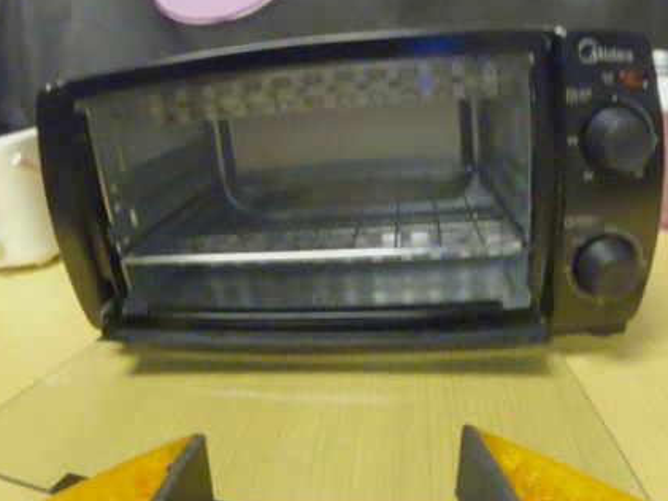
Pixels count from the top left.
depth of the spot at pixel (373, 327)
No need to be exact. Approximately 29 centimeters
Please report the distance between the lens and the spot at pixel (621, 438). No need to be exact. Approximately 21 centimeters
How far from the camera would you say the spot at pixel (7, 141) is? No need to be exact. Approximately 47 centimeters
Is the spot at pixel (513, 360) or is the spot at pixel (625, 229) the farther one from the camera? The spot at pixel (513, 360)
